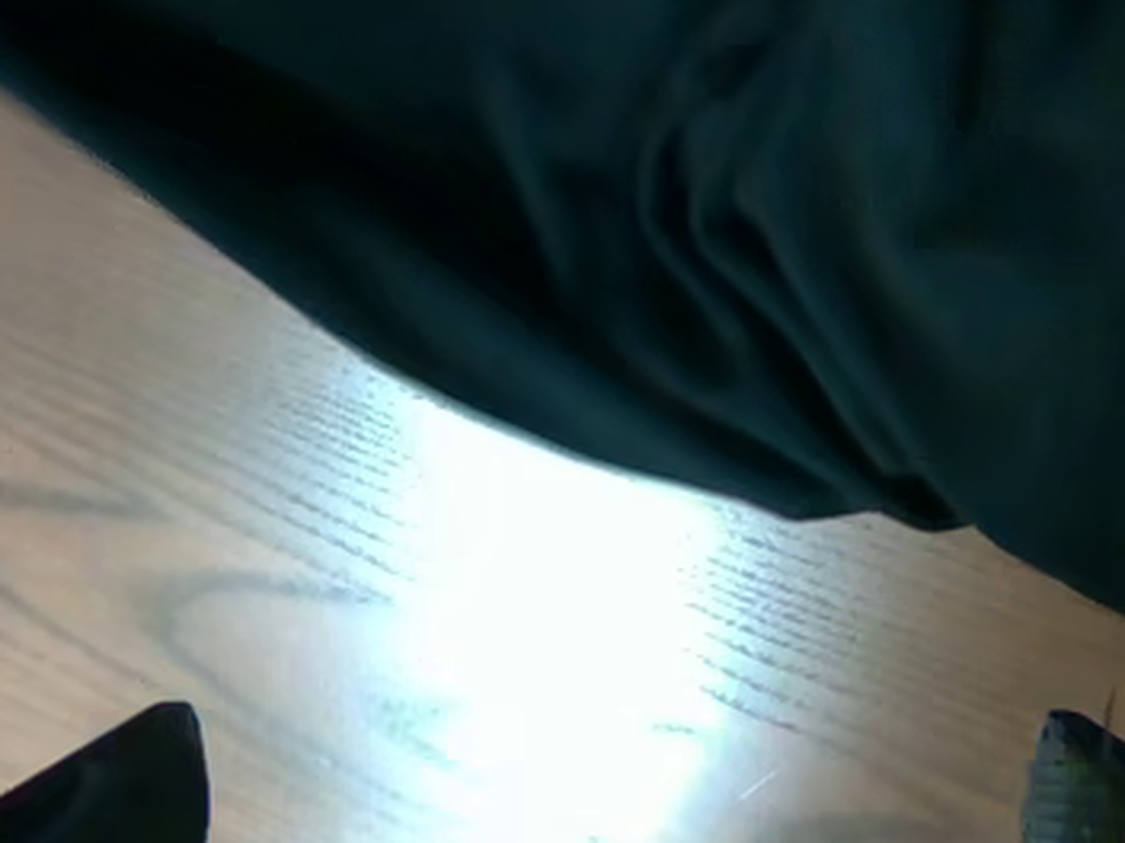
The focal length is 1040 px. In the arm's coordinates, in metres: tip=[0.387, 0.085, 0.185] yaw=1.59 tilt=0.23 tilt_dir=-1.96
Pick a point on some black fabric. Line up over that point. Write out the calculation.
Black fabric: pixel (1027, 189)
Spot straight below the gripper: (774, 312)
Gap right in the image: about 0.058 m
Gap up in the image: about 0.033 m
Image right, in the arm's axes = (cos(yaw), sin(yaw)) = (cos(1.59), sin(1.59)) = (-0.019, 1.000)
Image up, in the arm's axes = (-sin(yaw), cos(yaw)) = (-1.000, -0.019)
Move = gap right * image right + gap up * image up = 0.058 * (-0.019, 1.000) + 0.033 * (-1.000, -0.019) = (-0.034, 0.057) m
New position = tip + move = (0.387, 0.085) + (-0.034, 0.057) = (0.353, 0.142) m
Length of the move = sqrt((-0.034)^2 + 0.057^2) = 0.066 m
Lined up already (within 0.02 m)? 0.066 >= 0.02, so no
